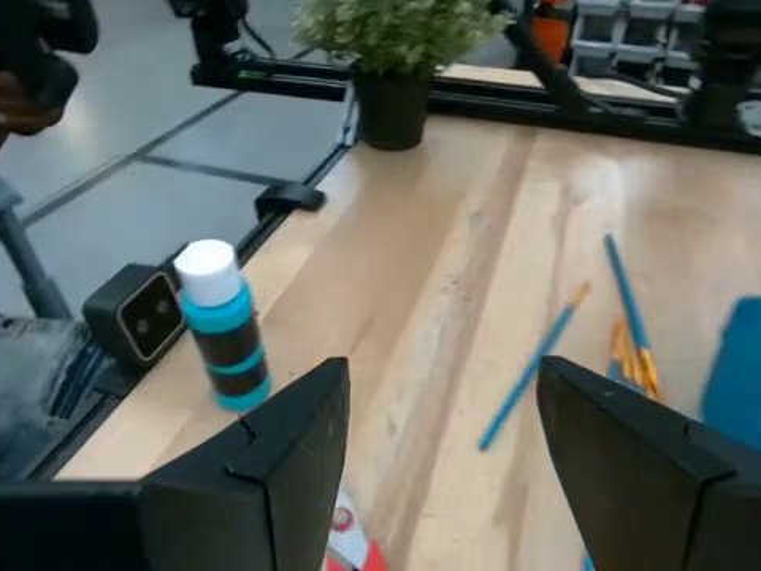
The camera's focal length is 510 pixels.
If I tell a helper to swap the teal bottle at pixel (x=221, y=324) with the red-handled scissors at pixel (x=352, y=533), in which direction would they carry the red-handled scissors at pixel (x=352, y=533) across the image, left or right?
left

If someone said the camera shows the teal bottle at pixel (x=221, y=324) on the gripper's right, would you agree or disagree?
disagree

